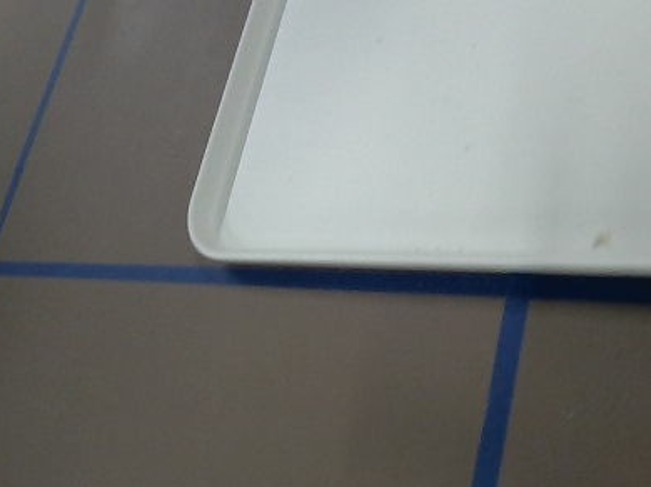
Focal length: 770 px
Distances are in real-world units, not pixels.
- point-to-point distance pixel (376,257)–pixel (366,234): 19 millimeters
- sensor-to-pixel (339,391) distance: 355 millimeters
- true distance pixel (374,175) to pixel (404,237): 44 millimeters
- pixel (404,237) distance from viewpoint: 370 millimeters
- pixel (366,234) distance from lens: 384 millimeters
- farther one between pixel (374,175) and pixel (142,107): pixel (142,107)
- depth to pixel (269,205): 432 millimeters
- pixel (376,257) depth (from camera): 369 millimeters
